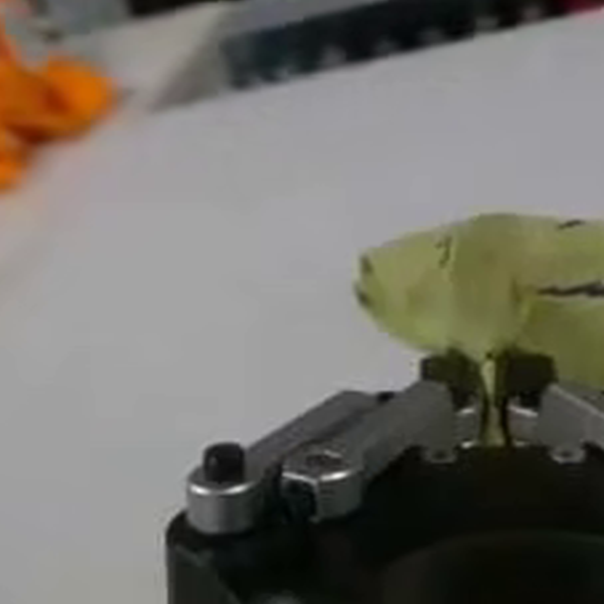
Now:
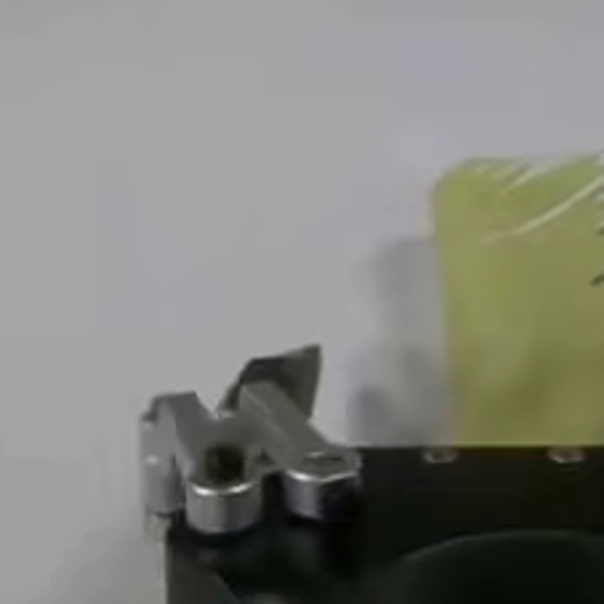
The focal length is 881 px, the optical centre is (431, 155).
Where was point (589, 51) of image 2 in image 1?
out of view
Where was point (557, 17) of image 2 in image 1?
out of view
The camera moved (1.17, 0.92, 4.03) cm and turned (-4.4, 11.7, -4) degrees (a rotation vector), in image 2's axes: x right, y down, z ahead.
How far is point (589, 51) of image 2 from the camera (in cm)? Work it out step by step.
In image 1: out of view, so can't triangulate
Depth by eye ≈ 39.7 cm
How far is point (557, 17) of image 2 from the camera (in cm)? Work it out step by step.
In image 1: out of view, so can't triangulate
Depth by eye ≈ 42.7 cm
